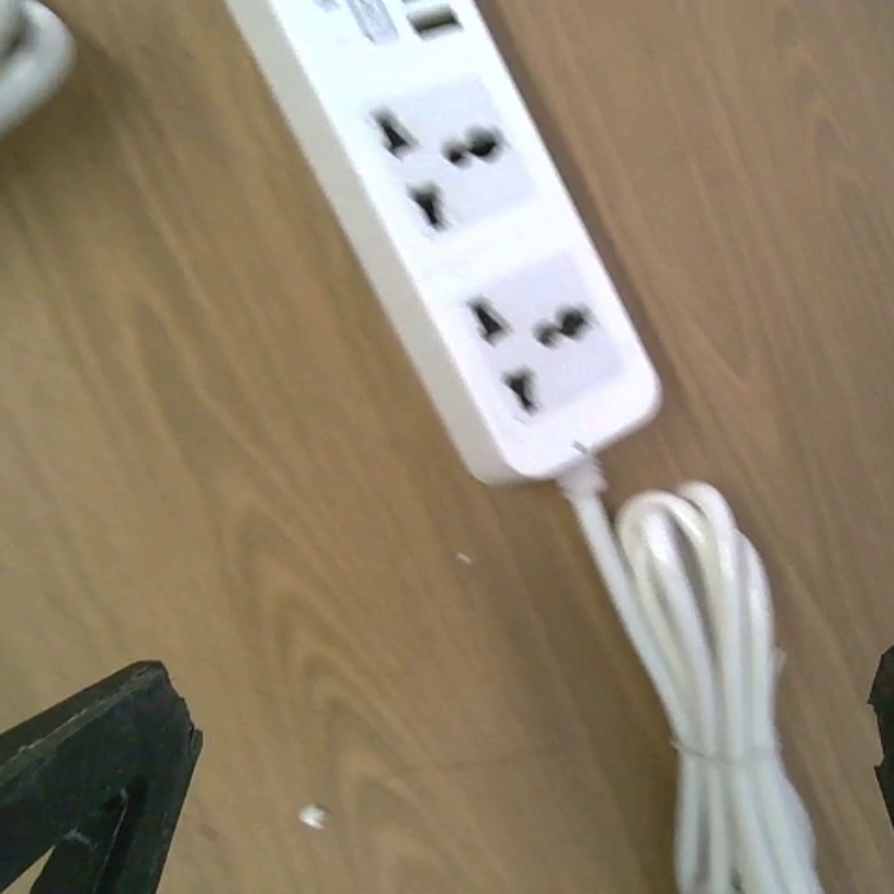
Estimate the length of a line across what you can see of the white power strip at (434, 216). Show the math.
True span ~ 5.4 cm
Edges: (360, 254), (549, 158)
Span in pixels = sqrt((549 - 360)**2 + (254 - 158)**2) = 212 px
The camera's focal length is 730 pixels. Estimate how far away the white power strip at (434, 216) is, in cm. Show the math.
Distance from the camera = focal length * true span / span in pixels = 730 * 5.4 / 212 = 18.6 cm
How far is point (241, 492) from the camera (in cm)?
18.2
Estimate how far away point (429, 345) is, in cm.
18.1
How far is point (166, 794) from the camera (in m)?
0.089
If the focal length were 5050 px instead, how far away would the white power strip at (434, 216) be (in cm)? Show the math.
Distance from the camera = focal length * true span / span in pixels = 5050 * 5.4 / 212 = 128.6 cm
